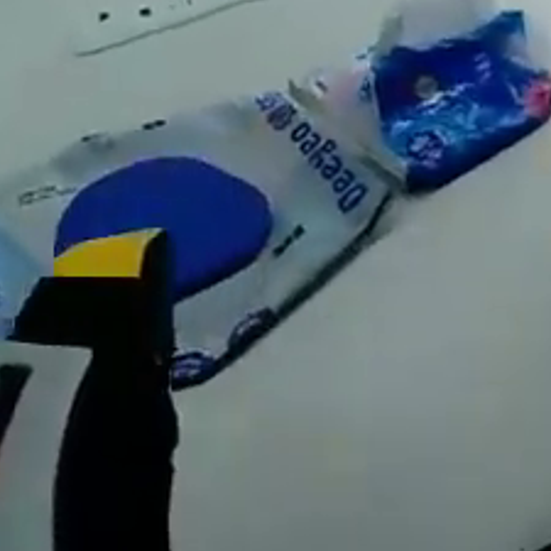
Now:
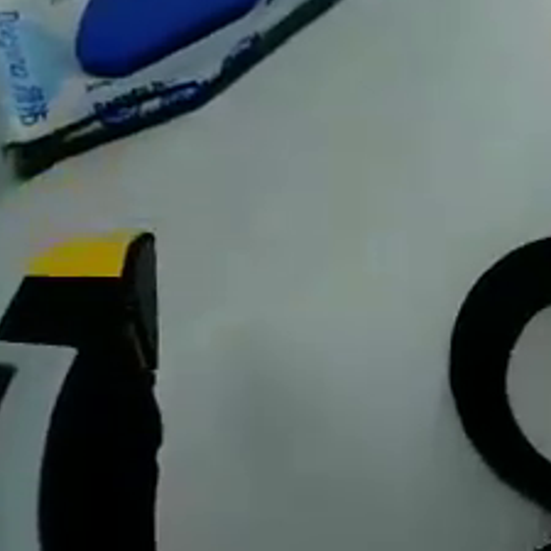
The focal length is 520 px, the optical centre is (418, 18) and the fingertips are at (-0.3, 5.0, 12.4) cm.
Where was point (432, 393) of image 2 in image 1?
out of view
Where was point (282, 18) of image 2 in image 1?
[296, 286]
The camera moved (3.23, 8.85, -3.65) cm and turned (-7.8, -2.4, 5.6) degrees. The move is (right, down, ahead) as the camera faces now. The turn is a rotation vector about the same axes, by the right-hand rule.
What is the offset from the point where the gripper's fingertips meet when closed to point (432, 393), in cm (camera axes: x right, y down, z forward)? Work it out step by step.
Same point in image 1: out of view, so can't triangulate
Depth ~ 13.0 cm
Right of the camera ~ 0.4 cm
Down from the camera ~ 11.5 cm
From the fingertips = (right, down, depth) - fingertips = (0.4, 11.5, 13.0) - (-0.3, 5.0, 12.4) = (0.7, 6.5, 0.6) cm
Would the fingertips close on that exact spot? no
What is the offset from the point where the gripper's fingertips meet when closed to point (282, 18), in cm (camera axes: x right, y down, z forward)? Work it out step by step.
Same point in image 1: (296, 286)
Lens distortion: too large to triangulate
Depth ~ 24.6 cm
Right of the camera ~ -6.6 cm
Down from the camera ~ 0.0 cm
From the fingertips = (right, down, depth) - fingertips = (-6.6, 0.0, 24.6) - (-0.3, 5.0, 12.4) = (-6.3, -5.0, 12.2) cm
Would the fingertips close on that exact spot? no
